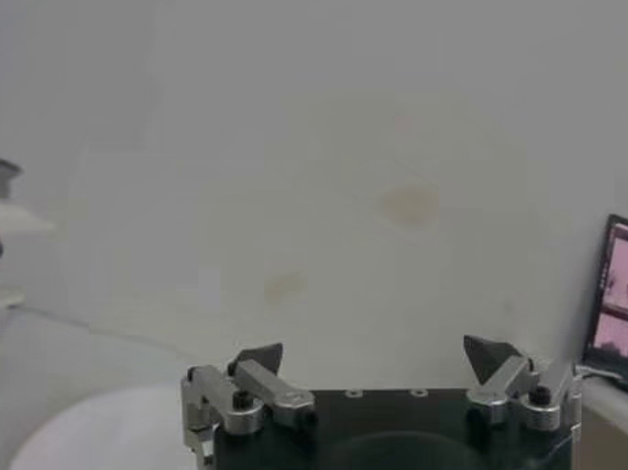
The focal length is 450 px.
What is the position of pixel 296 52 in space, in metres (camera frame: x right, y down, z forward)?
(-0.025, -0.276, 0.691)

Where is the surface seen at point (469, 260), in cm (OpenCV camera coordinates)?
(25.3, 4.1, 71.0)

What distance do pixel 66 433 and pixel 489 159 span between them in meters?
0.650

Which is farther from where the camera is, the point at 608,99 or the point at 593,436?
the point at 608,99

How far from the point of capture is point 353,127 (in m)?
0.694

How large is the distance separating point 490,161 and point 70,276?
2.168ft

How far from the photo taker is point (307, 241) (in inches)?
27.40

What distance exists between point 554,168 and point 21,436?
30.45 inches

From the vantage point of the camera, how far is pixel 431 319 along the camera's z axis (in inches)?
27.97

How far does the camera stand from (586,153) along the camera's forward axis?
2.341 feet

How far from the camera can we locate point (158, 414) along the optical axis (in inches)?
18.87

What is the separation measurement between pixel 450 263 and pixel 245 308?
33.0cm

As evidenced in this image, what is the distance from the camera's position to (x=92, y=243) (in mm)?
684

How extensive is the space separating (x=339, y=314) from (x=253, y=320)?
0.132 m

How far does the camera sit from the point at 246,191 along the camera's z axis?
0.691 meters

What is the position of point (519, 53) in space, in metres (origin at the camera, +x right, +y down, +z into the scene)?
(0.331, -0.293, 0.702)

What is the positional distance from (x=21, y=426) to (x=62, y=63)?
1.676 feet

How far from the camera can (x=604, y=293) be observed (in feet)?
2.278

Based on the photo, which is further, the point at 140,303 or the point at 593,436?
the point at 140,303

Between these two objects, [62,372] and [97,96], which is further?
[97,96]

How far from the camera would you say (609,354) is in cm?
67.7
